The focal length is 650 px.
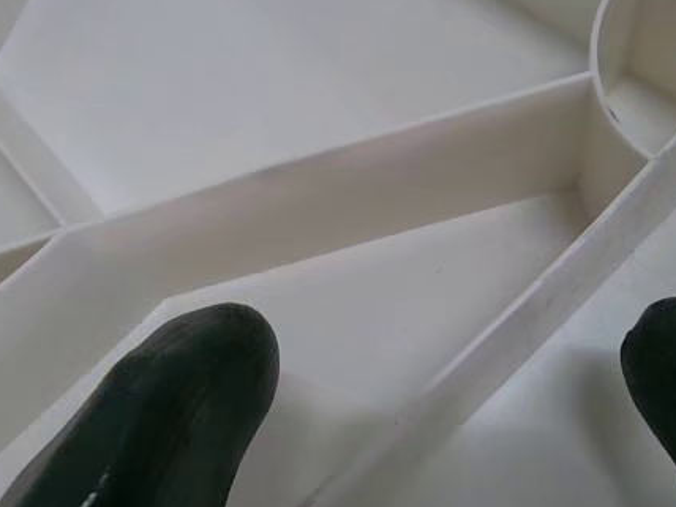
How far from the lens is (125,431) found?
65 mm

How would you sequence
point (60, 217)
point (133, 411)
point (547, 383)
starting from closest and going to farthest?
point (133, 411)
point (547, 383)
point (60, 217)

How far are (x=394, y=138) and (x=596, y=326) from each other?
0.051 m

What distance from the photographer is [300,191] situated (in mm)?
124

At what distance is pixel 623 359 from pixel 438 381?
0.029m

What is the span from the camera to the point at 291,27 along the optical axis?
168 mm

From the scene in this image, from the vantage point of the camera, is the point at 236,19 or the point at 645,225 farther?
the point at 236,19

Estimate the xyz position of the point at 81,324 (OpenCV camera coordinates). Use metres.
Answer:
(-0.050, 0.014, 0.128)

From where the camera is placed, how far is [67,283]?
12.6 centimetres

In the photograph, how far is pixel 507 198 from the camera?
129 millimetres

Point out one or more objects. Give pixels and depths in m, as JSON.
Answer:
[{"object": "rib", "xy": [553, 316], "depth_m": 0.112}]

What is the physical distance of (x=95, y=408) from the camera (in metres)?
0.070

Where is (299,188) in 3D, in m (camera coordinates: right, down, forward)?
(-0.007, -0.012, 0.123)

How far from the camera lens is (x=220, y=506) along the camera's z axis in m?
0.077

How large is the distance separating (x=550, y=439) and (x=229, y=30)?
13.1 centimetres

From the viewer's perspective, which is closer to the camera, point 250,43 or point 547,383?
point 547,383

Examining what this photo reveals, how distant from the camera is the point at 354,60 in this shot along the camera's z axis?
15.7cm

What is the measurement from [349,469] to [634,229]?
0.067 m
